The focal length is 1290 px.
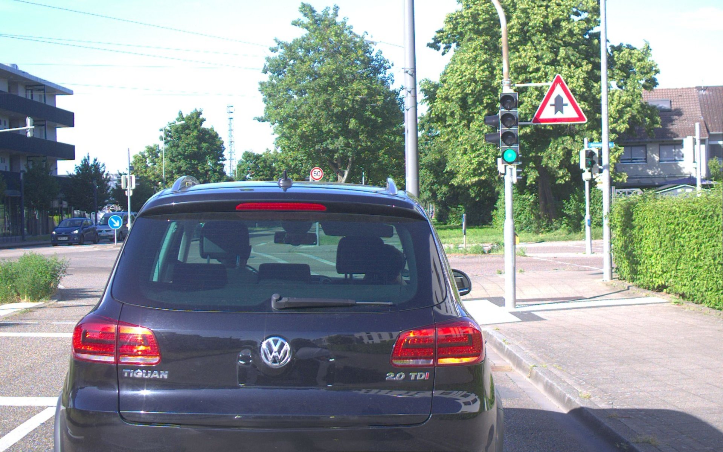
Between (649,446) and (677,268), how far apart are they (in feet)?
40.1

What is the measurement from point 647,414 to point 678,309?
9.18 meters

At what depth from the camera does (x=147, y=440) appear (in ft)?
15.8

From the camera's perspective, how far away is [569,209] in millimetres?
53201

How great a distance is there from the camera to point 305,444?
15.6ft

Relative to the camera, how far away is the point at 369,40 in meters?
66.8

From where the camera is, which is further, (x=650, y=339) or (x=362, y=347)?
(x=650, y=339)

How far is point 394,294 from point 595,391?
5.81 meters

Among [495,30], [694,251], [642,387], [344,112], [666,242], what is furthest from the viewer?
[344,112]

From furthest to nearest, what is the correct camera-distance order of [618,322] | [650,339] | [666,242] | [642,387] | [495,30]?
1. [495,30]
2. [666,242]
3. [618,322]
4. [650,339]
5. [642,387]

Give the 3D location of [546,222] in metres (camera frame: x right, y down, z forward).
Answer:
(8.02, 0.04, 55.23)

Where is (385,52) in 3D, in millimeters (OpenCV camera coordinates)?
(1400, -8794, 67755)

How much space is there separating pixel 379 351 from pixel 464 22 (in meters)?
46.8

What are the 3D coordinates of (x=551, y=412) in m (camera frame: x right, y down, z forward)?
(1.52, 1.50, 10.20)

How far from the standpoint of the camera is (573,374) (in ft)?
37.5

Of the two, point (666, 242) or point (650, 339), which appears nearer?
point (650, 339)

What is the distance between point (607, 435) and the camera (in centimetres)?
891

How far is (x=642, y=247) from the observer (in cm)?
2128

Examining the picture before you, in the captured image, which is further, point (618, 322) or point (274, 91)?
point (274, 91)

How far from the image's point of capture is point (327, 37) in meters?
68.8

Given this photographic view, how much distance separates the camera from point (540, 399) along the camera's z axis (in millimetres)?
10899

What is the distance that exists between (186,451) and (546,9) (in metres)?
45.9

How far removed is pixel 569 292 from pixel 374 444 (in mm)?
17794
